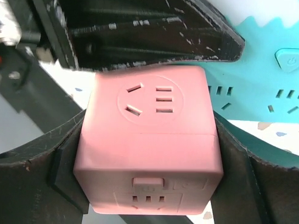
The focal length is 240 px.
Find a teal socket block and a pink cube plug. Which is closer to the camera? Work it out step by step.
Teal socket block: at (269, 78), depth ≈ 13.4 cm
Pink cube plug: at (147, 140), depth ≈ 9.9 cm
Compare the depths: 9.9 < 13.4
Answer: pink cube plug
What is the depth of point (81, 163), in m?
0.092
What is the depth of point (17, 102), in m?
0.446
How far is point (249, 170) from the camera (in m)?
0.069
